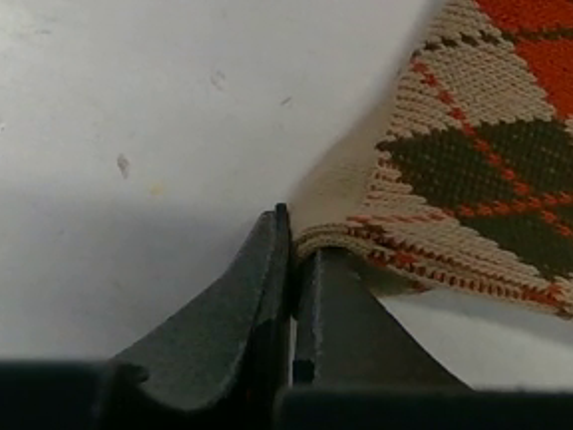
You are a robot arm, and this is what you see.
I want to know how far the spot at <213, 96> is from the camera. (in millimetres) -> 149
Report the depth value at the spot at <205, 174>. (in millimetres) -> 150
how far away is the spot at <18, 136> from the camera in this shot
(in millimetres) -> 137
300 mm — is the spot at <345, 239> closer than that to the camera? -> yes
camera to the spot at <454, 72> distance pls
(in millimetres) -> 154
